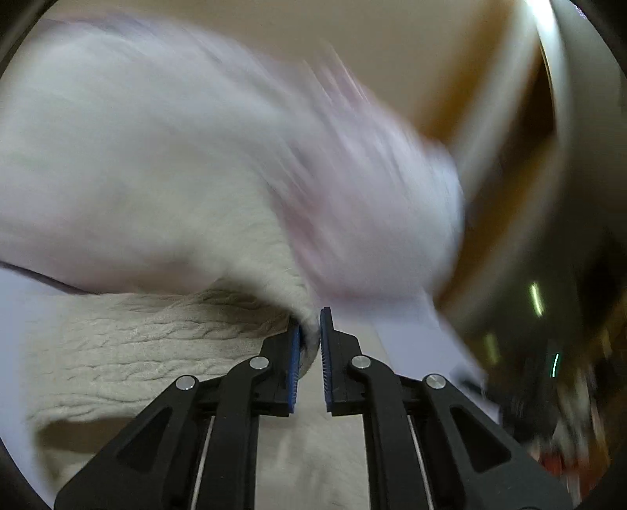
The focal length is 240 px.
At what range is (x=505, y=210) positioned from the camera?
114.1cm

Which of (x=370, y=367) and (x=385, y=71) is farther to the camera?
(x=385, y=71)

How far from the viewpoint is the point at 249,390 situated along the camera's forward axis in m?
0.065

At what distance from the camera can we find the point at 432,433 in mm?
52

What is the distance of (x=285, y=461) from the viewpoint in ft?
0.538

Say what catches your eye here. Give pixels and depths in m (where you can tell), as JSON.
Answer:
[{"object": "cream sweater", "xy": [129, 353], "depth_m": 0.154}, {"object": "blurred pillows", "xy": [274, 157]}]

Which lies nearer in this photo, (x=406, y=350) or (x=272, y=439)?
(x=272, y=439)

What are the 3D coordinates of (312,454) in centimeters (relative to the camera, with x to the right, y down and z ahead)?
(0.2, 19.1, 17.9)

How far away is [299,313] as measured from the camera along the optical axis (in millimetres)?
106

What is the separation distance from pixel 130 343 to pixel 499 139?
102.7 centimetres

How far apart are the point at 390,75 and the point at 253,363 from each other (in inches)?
19.92

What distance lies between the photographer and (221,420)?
0.052m

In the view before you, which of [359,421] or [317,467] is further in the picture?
[359,421]

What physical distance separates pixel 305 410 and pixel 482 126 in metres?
0.815

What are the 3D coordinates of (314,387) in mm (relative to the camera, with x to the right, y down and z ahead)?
(5, 146, 247)

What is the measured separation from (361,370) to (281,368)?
2.8 centimetres

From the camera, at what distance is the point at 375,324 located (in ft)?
1.267

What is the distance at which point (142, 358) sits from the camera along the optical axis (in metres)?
0.158
